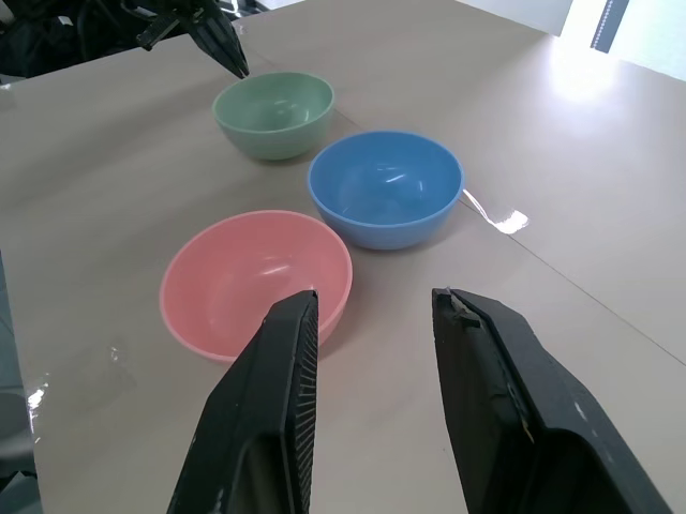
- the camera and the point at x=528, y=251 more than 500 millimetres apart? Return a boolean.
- false
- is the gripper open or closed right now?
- it's open
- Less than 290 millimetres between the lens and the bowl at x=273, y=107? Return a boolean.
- false
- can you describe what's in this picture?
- a pink bowl, a blue bowl and a green bowl sit on a pale table, with black gripper fingers in front and part of another dark gripper or tool near the top left.
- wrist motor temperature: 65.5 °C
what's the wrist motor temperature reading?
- the wrist motor is reading 65.5 °c.
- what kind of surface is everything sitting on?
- it's all on a smooth, light beige tabletop.
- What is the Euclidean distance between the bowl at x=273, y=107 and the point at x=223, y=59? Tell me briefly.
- The point at x=223, y=59 lies at a distance from the bowl at x=273, y=107 of about 106 millimetres.
